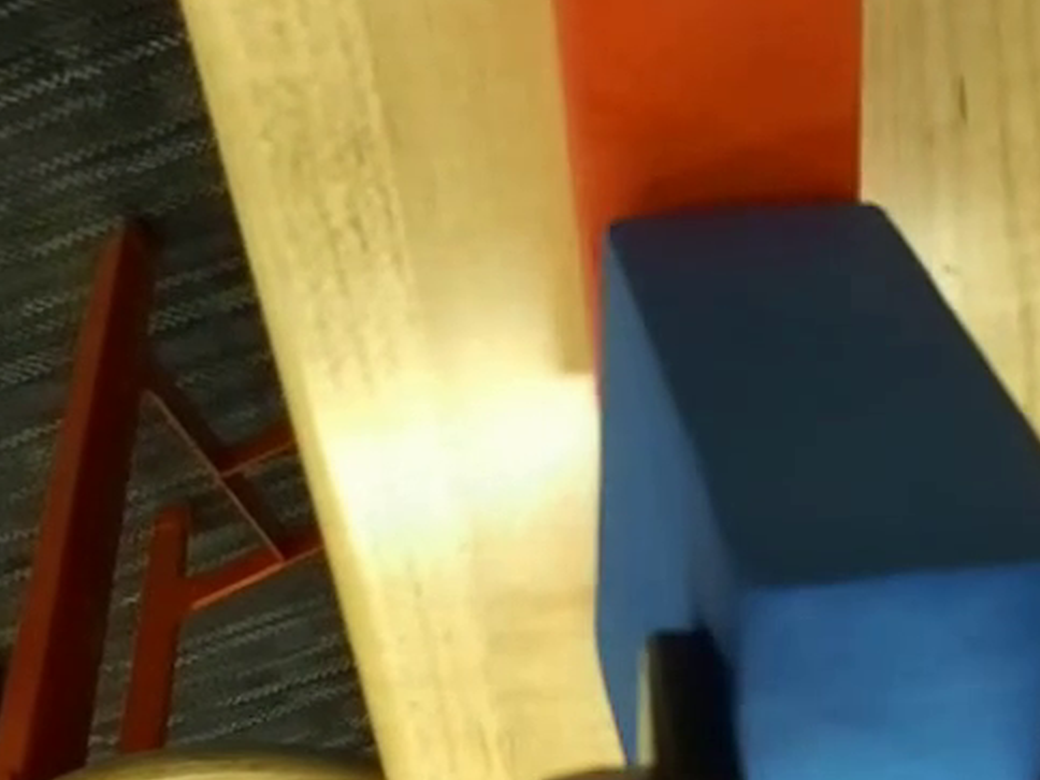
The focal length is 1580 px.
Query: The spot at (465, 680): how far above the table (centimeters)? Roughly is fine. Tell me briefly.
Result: Relative to the table, the height of the spot at (465, 680) is 0 cm.
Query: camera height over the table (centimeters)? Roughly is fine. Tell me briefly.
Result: The camera is 23 cm above the table.
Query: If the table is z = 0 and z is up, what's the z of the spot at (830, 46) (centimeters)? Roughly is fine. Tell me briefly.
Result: Measured up from the table, the spot at (830, 46) is at 4 cm.
